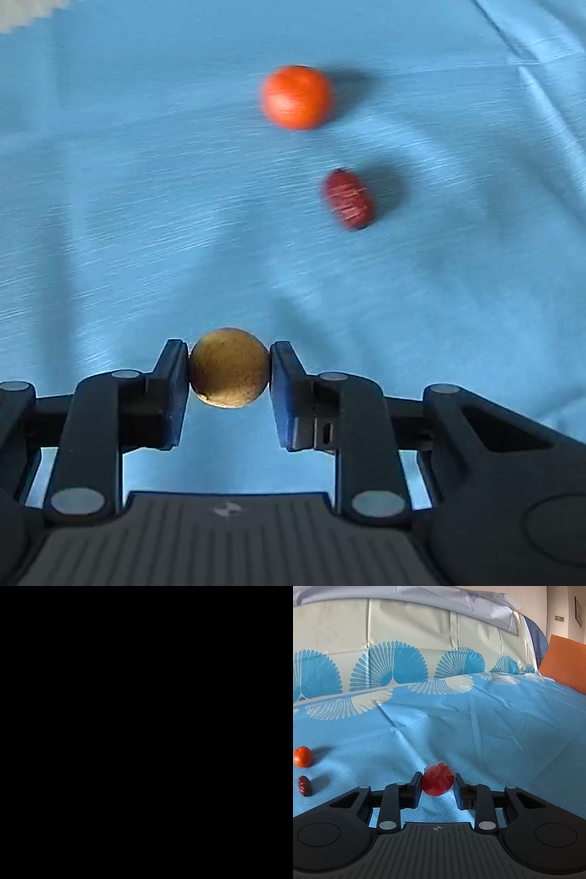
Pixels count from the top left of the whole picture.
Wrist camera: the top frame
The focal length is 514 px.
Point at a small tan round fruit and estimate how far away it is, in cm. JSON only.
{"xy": [229, 366], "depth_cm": 13.1}
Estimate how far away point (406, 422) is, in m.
0.090
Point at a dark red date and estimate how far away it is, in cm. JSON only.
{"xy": [348, 199], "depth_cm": 23.9}
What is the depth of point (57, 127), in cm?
27.3
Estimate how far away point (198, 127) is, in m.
0.273
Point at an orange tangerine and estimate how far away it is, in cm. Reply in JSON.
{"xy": [296, 96], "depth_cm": 25.8}
